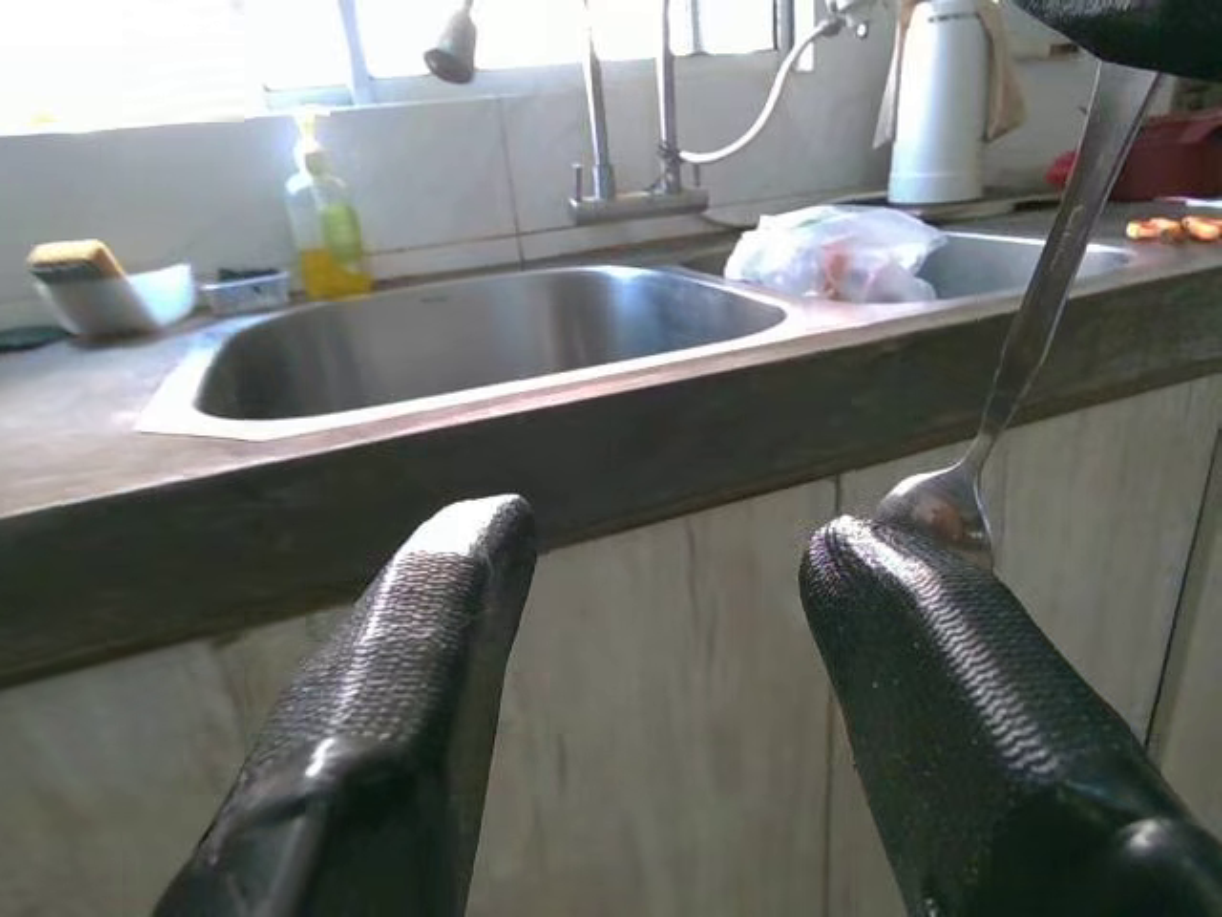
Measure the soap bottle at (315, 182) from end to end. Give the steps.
Real span ~ 18.1 cm
Edges: (300, 116), (341, 296)
Span in pixels = sqrt((341 - 300)**2 + (296 - 116)**2) = 185 px
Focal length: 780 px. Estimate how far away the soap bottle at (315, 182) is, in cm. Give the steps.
Distance = focal length * real span / span in pixels = 780 * 18.1 / 185 = 76.3 cm
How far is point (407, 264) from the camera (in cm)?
90.5
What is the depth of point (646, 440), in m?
0.436
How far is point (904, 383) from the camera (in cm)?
49.1
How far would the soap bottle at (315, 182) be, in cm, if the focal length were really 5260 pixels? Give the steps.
Distance = focal length * real span / span in pixels = 5260 * 18.1 / 185 = 514.6 cm
